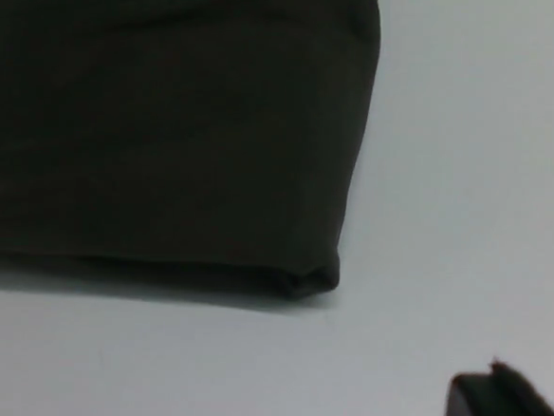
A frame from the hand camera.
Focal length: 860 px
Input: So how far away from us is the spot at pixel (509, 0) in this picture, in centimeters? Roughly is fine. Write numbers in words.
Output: fifty-three centimetres
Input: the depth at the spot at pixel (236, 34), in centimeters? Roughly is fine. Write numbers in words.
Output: fifty centimetres
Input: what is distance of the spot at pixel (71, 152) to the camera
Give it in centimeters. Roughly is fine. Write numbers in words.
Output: forty-six centimetres
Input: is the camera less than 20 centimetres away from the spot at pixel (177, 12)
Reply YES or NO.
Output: NO
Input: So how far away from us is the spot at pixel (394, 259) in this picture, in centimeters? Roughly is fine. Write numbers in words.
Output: forty-two centimetres
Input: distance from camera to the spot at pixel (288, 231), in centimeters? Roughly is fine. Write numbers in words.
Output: forty-one centimetres
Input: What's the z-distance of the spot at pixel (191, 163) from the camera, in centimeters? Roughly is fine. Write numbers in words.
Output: forty-four centimetres
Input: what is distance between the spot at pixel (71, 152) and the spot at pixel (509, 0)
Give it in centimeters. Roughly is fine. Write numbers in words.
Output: twenty-seven centimetres
